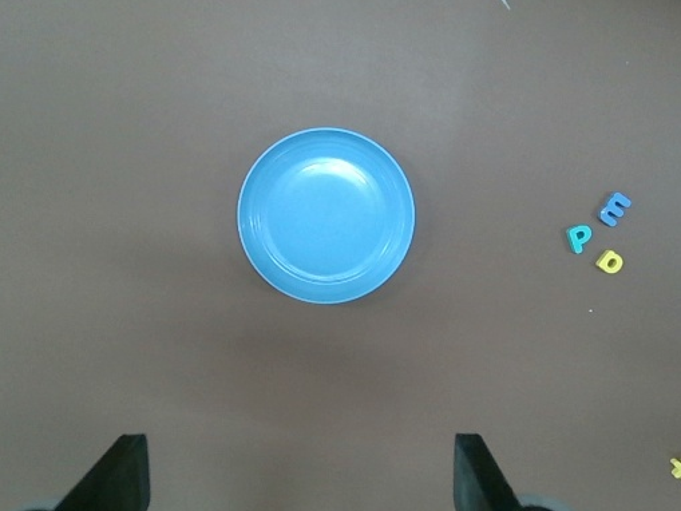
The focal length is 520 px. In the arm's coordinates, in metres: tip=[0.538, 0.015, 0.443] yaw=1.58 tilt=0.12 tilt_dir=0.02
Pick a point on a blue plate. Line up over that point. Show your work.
Blue plate: at (327, 203)
Spot straight below the gripper: (326, 225)
Gap right in the picture ≈ 0.002 m
Gap up in the picture ≈ 0.025 m
Picture right, in the arm's axes = (cos(yaw), sin(yaw)) = (cos(1.58), sin(1.58)) = (-0.009, 1.000)
Picture up, in the arm's axes = (-sin(yaw), cos(yaw)) = (-1.000, -0.009)
Move = gap right × picture right + gap up × picture up = 0.002 × (-0.009, 1.000) + 0.025 × (-1.000, -0.009) = (-0.025, 0.002) m
Goal = tip + move = (0.538, 0.015) + (-0.025, 0.002) = (0.513, 0.017) m
Length of the move = √((-0.025)² + 0.002²) = 0.025 m
Lined up before moving (within 0.02 m)? 0.025 ≥ 0.02, so no
